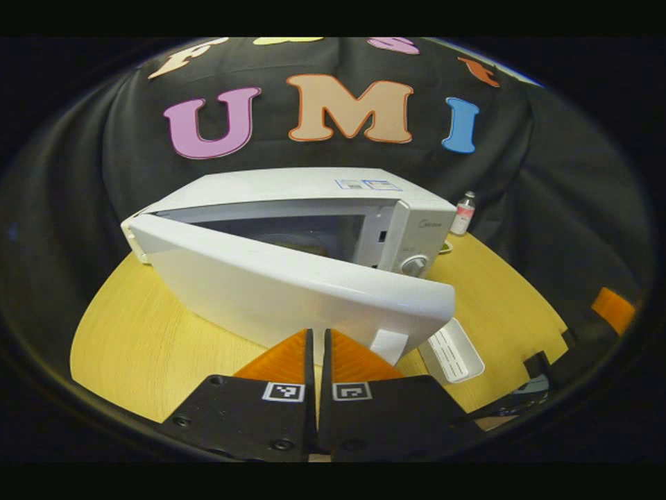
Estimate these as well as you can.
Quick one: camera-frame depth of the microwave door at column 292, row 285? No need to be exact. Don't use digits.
one hundred thirty-seven millimetres

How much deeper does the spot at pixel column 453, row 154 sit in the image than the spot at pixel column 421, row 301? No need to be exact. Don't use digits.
four hundred forty-seven millimetres

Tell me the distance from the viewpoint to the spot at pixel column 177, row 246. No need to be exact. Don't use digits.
one hundred sixty millimetres

